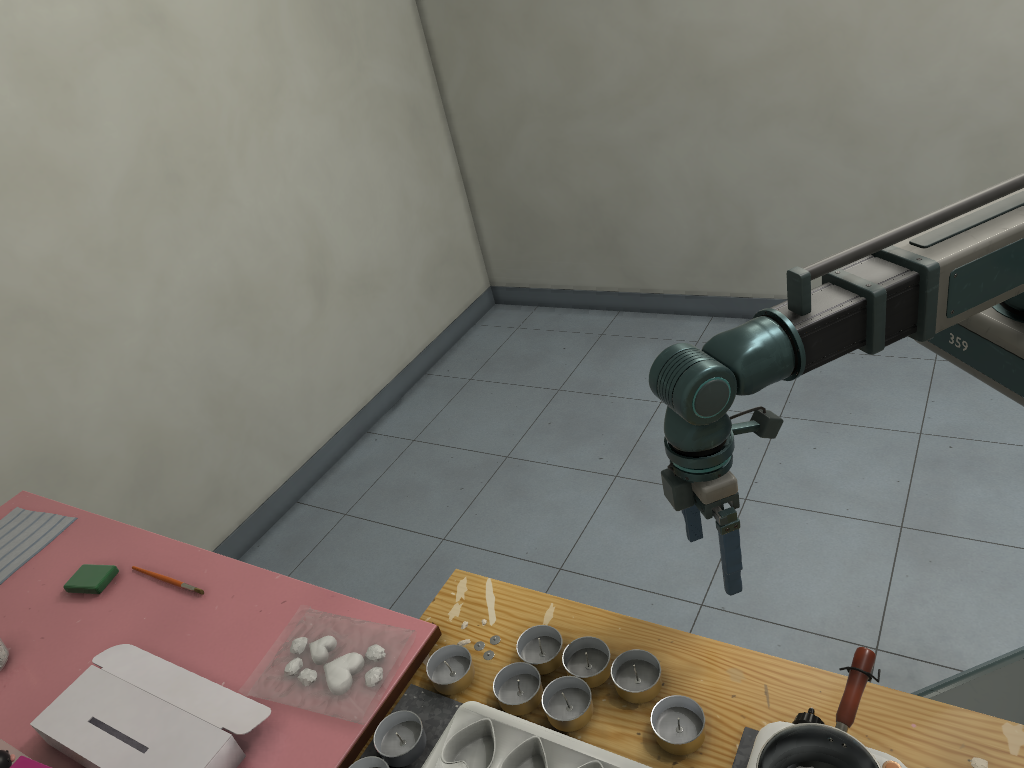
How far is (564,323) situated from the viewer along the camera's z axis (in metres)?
3.237

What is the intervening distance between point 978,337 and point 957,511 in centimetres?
122.7

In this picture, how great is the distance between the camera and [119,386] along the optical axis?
2046mm

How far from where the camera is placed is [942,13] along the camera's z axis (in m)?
2.130

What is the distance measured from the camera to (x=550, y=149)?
2.956 metres

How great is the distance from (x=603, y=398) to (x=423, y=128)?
1251mm

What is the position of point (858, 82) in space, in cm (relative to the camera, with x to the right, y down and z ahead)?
(103.1, -89.7, 232.4)

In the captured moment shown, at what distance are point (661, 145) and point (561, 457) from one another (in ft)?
3.788

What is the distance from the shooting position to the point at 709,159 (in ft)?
8.787

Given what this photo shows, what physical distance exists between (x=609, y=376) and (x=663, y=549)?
888 millimetres

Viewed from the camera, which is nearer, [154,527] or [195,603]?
[195,603]

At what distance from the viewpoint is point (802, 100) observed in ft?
7.964

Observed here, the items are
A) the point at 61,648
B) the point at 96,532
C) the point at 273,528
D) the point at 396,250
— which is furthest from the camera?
the point at 396,250

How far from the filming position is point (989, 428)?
7.164 feet

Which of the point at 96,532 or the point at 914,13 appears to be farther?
the point at 914,13

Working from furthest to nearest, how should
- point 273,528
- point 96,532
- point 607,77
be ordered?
point 607,77
point 273,528
point 96,532

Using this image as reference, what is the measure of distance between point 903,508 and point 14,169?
7.548ft

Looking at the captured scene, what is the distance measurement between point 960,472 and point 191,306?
84.56 inches

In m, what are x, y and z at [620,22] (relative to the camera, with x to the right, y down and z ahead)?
(0.356, -1.186, 2.561)

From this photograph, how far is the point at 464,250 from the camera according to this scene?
10.830ft

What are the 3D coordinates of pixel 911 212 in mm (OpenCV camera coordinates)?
(1258, -540, 2459)

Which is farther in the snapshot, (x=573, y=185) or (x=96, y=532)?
(x=573, y=185)

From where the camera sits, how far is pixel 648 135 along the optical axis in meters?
2.736
